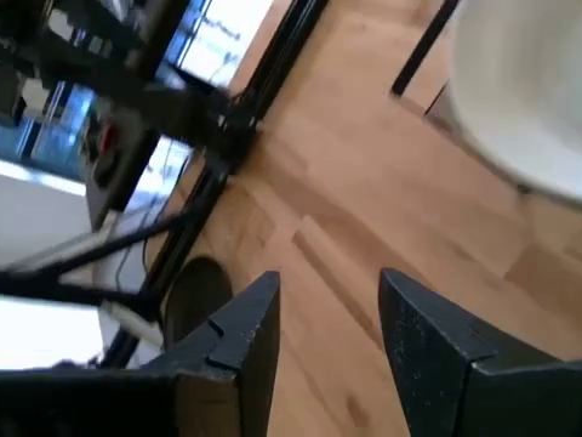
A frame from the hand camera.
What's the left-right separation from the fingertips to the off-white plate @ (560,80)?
Seen from the wrist camera, the off-white plate @ (560,80) is offset from the fingertips by 11.3 cm to the right.
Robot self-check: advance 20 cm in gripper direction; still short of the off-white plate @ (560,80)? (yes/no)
No
